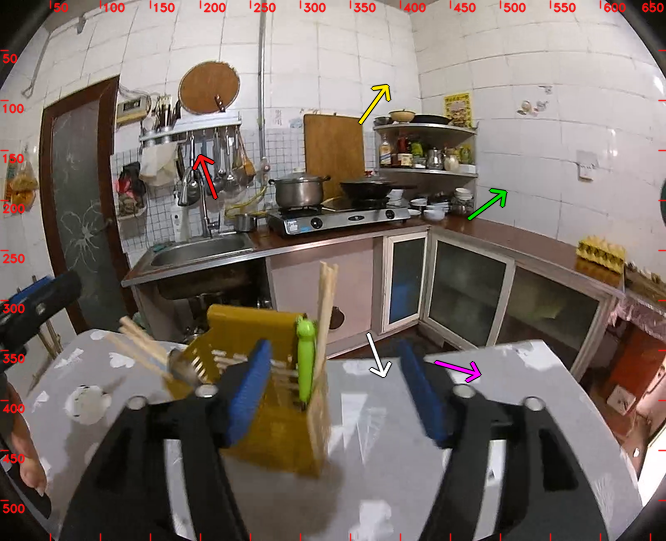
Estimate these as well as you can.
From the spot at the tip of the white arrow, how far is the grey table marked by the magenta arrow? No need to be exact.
around 6 in
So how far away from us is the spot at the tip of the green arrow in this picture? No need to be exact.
around 54 in
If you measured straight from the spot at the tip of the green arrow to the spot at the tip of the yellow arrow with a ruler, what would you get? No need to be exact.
around 46 in
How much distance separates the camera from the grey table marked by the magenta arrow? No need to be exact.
around 13 in
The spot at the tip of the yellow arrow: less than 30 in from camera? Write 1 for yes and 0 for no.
0
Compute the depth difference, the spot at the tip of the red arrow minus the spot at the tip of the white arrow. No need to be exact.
around 32 in
